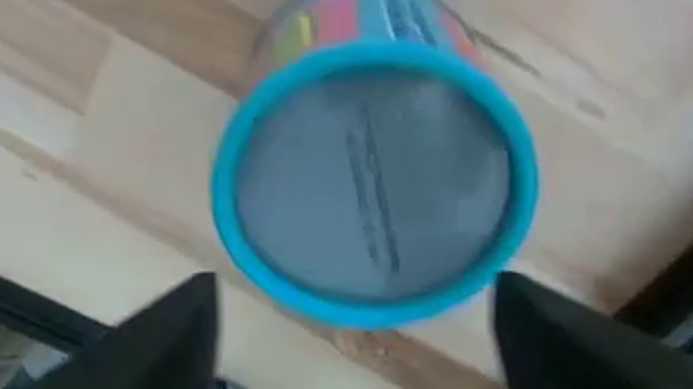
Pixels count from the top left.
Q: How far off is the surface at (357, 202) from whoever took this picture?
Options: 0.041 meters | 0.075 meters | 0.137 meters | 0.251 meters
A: 0.137 meters
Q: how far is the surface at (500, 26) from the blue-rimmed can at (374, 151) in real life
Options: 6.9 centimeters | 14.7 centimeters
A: 6.9 centimeters
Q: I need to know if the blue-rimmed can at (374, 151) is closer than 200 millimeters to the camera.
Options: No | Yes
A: Yes
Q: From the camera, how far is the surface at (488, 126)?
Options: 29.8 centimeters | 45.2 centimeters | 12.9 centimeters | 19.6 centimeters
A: 12.9 centimeters
